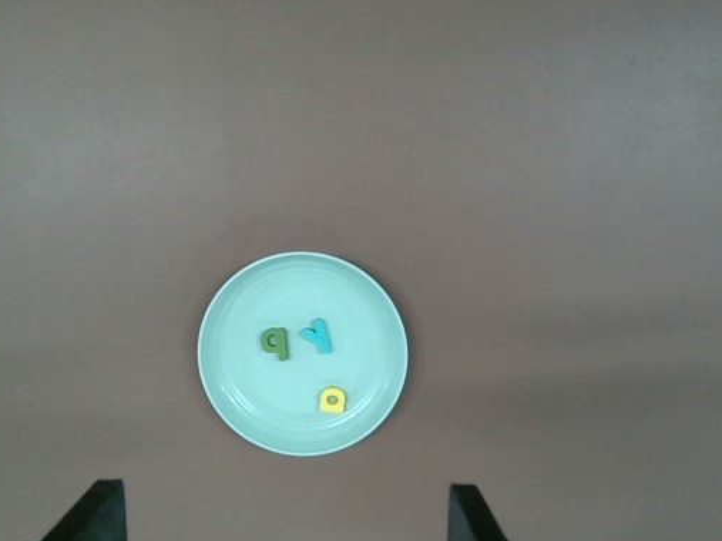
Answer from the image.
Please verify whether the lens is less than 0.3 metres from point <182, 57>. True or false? false
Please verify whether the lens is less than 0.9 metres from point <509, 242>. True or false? true
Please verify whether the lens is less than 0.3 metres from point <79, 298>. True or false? false
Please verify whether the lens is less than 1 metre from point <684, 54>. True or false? true
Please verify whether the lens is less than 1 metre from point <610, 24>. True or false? true
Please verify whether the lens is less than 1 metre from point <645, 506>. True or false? true
